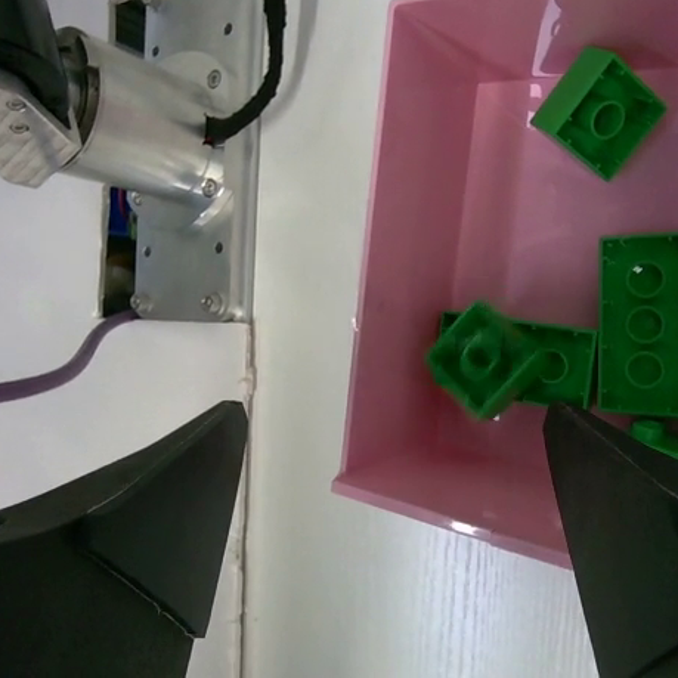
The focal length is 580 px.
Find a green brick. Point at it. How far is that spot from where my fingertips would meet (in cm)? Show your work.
Where the fingertips would meet: pixel (394, 415), depth ≈ 14.9 cm
Green brick: pixel (598, 113), depth ≈ 20.1 cm
Ahead = object depth − fingertip depth = 20.1 − 14.9 = 5.2 cm
Right of the fingertips ≈ 7.0 cm
Down from the fingertips ≈ -9.7 cm
Total distance = √(ahead² + right² + down²) = √(5.2² + 7.0² + (-9.7)²) = 13.0 cm
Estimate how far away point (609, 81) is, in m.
0.195
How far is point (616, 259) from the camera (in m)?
0.208
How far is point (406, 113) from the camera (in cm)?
20.4
